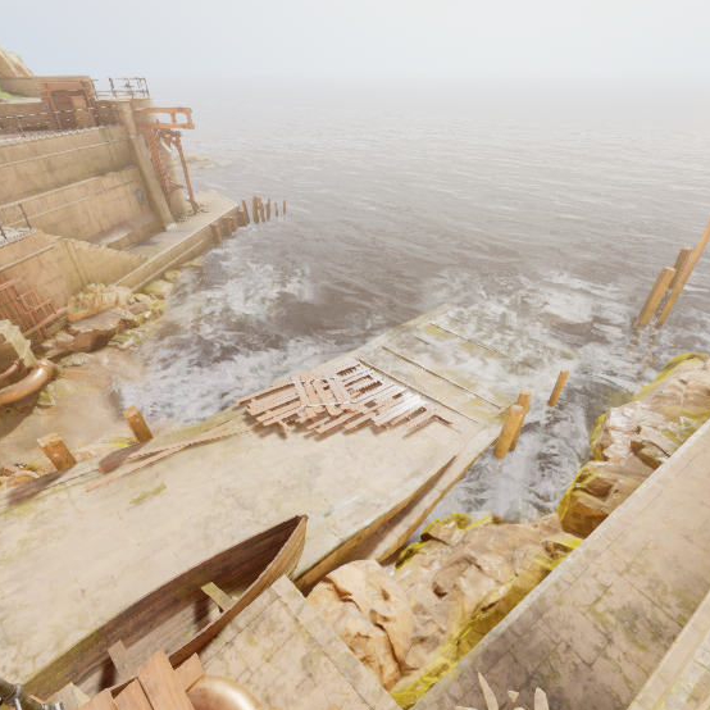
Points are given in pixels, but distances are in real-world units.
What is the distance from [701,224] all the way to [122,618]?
150 feet

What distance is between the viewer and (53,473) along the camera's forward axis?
9.99m

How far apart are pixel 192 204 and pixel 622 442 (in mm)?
29609

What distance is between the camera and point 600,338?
782 inches

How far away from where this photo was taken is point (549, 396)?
15.5m

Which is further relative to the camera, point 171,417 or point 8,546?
point 171,417

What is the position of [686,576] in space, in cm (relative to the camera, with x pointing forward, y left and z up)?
(670, -561, -374)

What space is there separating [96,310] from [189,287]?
22.3ft

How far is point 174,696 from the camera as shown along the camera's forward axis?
9.45 ft

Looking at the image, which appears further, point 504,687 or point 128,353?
point 128,353

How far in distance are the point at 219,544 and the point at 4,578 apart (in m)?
3.80

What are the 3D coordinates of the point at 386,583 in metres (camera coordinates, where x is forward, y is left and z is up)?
(7.91, -0.63, -4.49)

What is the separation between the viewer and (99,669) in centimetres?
644

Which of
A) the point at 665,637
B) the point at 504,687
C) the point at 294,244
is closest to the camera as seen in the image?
the point at 504,687

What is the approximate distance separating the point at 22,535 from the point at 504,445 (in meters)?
11.8

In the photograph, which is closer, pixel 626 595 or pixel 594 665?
pixel 594 665

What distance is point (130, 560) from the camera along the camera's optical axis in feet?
27.2

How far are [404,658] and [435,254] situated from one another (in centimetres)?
2632

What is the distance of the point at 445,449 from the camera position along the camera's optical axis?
12.3m

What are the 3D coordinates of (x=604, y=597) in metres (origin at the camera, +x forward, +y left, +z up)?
(6.46, -4.06, -3.95)

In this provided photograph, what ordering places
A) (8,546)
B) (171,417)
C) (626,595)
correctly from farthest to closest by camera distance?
(171,417) > (8,546) > (626,595)

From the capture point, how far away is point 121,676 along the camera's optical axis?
603cm

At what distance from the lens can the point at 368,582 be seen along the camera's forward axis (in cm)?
802
